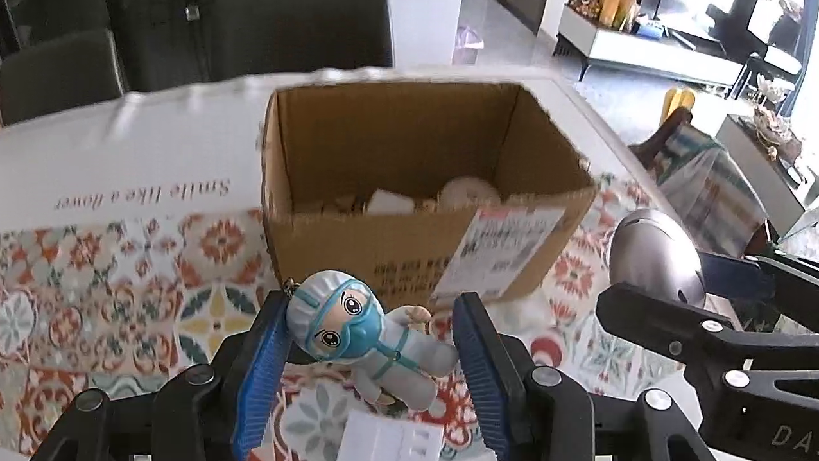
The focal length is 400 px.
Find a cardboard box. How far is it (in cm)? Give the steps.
Pixel: (343, 143)
Edges: (425, 81), (432, 305)
Size in pixels = sqrt((432 - 425)^2 + (305 - 81)^2) = 224 px
Actual size: about 19.4 cm
Depth = focal length * actual size / size in pixels = 400 * 19.4 / 224 = 34.6 cm
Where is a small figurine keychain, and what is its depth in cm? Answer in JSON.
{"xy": [336, 316], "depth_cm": 9.9}
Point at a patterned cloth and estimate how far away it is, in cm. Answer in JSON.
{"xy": [50, 293], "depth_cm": 32.8}
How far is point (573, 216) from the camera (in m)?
0.264
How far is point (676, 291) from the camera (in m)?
0.110
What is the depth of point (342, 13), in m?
0.733
